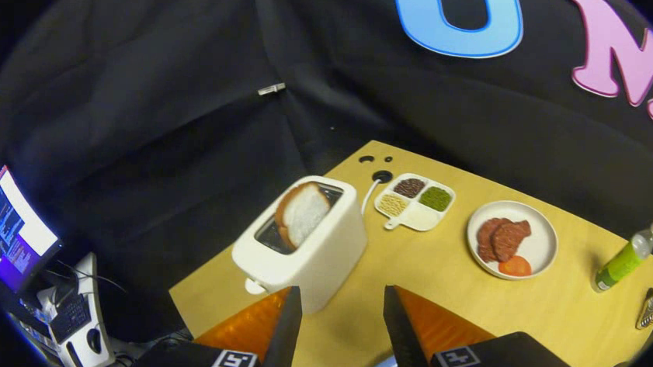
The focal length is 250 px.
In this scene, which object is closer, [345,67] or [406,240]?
[406,240]

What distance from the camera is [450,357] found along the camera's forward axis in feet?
0.188

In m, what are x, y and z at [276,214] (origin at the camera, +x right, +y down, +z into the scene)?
(-0.071, 0.049, 0.348)

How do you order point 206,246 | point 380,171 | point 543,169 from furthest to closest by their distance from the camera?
1. point 206,246
2. point 380,171
3. point 543,169

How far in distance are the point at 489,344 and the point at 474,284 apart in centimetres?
38.7

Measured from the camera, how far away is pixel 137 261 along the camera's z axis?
73.4 centimetres

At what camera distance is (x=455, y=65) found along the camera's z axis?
47.7cm

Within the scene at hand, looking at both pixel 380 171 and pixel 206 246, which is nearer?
pixel 380 171

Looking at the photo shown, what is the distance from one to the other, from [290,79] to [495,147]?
750mm

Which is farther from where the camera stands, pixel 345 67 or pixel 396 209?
pixel 345 67

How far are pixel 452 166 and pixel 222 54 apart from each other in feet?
2.739

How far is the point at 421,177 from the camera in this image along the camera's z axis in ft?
1.996

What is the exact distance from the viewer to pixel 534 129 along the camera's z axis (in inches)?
16.61

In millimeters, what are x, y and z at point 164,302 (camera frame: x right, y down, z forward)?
(-725, 582, 827)

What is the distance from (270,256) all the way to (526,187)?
0.638 m

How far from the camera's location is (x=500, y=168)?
1.830 ft

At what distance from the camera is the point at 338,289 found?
0.415 m

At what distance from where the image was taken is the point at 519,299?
303mm

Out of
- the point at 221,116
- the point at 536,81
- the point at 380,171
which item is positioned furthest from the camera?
the point at 221,116

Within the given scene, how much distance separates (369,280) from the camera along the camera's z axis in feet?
1.377

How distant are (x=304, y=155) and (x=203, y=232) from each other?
22.12 inches

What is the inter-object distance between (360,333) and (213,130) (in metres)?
0.818

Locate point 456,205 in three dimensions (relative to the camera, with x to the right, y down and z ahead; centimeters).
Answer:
(29.4, 5.5, 52.4)
